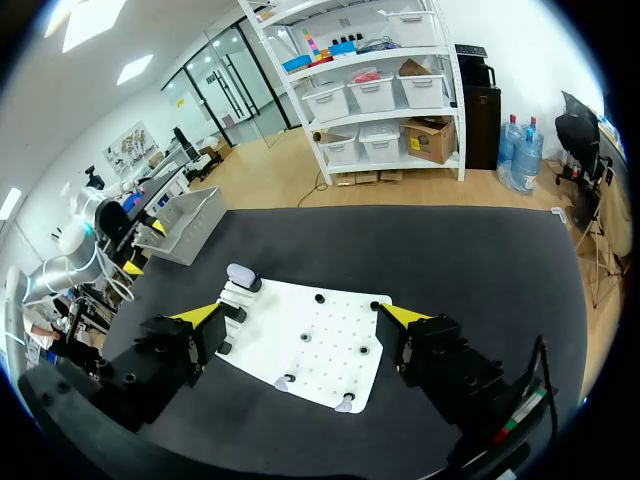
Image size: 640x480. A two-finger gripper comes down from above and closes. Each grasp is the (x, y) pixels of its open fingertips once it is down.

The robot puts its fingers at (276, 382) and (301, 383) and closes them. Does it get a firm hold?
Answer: Yes

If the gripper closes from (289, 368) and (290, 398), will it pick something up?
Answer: Yes

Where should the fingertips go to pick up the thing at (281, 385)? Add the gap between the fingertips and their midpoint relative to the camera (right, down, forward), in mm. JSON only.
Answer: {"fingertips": [[285, 359], [292, 408]], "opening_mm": 69, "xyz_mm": [-23, 188, 215]}

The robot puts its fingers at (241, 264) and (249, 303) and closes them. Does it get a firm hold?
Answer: Yes

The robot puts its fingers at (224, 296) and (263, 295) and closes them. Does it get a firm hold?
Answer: No

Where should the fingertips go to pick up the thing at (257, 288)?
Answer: [[240, 293], [254, 269]]

